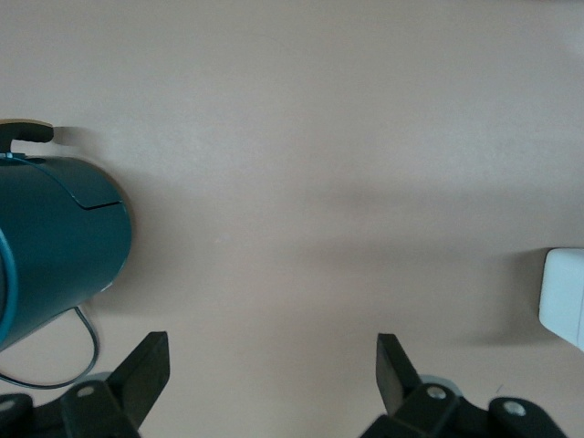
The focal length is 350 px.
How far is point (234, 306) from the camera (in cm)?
60.1
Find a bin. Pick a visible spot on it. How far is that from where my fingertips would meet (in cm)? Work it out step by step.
Where the fingertips would meet: pixel (272, 356), depth ~ 16.4 cm
Bin: pixel (565, 297), depth ~ 55.1 cm
Forward = object depth - fingertip depth = 55.1 - 16.4 = 38.7 cm
Right of the fingertips ~ 43.5 cm
Down from the fingertips ~ 5.6 cm
Distance = sqrt(forward**2 + right**2 + down**2) = sqrt(38.7**2 + 43.5**2 + 5.6**2) = 58.5 cm
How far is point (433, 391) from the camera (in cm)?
10.5
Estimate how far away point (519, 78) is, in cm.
56.0
